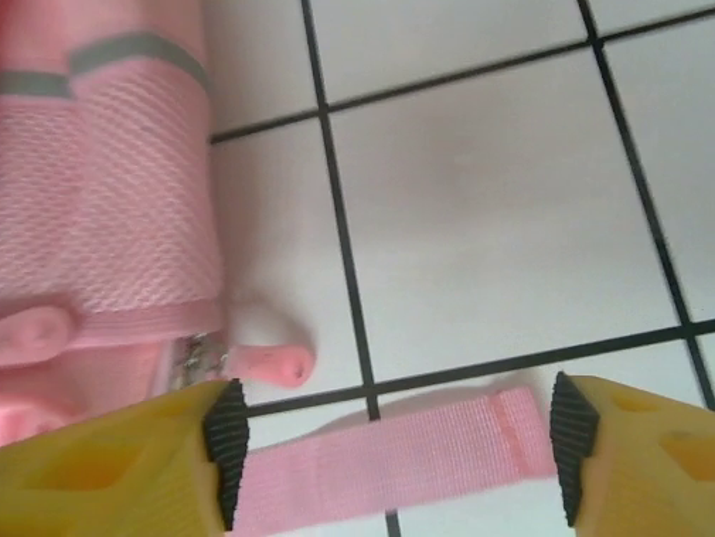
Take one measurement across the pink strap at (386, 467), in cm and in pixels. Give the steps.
True span ≈ 2.6 cm
Endpoints: (377, 423), (395, 509)
Apparent span = √((395 − 377)² + (509 − 423)²) = 88 px
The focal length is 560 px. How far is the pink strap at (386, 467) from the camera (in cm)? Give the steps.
Distance from the camera = focal length × true span / apparent span = 560 × 2.6 / 88 = 16.5 cm
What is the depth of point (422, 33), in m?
0.206
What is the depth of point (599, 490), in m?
0.077
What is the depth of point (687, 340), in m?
0.166
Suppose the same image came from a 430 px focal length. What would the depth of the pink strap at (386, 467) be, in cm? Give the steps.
Distance from the camera = focal length × true span / apparent span = 430 × 2.6 / 88 = 12.7 cm
